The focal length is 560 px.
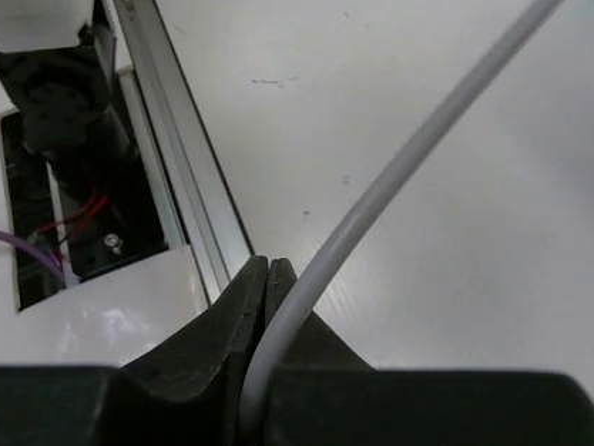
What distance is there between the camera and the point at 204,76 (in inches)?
19.62

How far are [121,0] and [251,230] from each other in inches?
13.49

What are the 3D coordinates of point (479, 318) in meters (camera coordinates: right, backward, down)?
(0.115, -0.357, 0.060)

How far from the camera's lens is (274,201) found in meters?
0.420

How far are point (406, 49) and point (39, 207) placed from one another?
33.5 cm

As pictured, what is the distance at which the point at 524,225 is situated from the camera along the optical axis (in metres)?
0.387

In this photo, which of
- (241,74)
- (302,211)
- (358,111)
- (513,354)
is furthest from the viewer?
(241,74)

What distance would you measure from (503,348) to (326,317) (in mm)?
111

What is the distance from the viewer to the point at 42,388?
0.033 meters

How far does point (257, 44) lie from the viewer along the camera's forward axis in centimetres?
51.1

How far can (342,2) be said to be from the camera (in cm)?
53.0

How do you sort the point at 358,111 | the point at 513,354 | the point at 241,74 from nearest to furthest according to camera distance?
the point at 513,354 < the point at 358,111 < the point at 241,74

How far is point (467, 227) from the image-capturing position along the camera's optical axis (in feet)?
1.284

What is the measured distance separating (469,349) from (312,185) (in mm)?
161

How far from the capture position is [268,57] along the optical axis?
500mm

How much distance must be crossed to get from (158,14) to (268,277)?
0.500 m

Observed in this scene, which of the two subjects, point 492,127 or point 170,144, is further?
point 170,144

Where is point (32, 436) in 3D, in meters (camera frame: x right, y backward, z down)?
(-0.015, -0.031, 0.012)

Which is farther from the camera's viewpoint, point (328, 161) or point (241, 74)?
point (241, 74)

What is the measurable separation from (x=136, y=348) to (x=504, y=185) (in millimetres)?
280

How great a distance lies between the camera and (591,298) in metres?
0.356

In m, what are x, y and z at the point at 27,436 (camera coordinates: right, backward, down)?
(-0.015, -0.031, 0.012)

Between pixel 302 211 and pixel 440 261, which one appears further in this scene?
pixel 302 211
